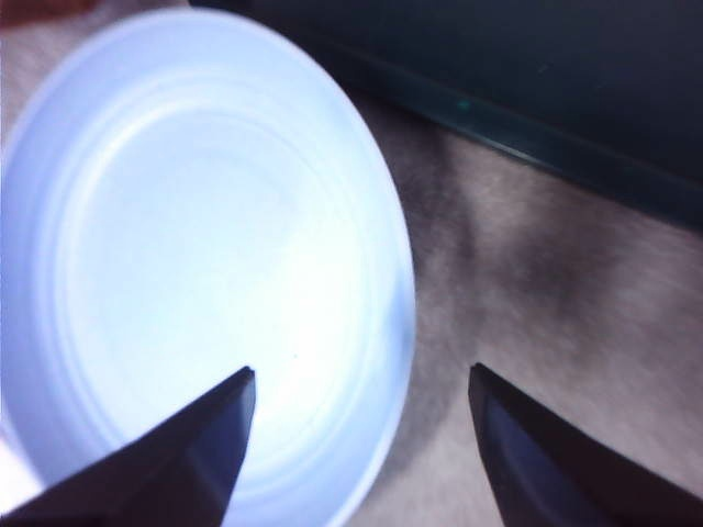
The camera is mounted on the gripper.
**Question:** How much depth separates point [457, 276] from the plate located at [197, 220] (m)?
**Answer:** Around 0.039 m deeper.

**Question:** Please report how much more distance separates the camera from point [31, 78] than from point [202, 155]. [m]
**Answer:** 0.049 m behind.

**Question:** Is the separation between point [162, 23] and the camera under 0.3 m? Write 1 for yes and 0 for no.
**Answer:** 1

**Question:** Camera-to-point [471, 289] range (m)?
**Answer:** It's 0.151 m away.

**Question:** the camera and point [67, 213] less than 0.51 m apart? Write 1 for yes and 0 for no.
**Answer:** 1

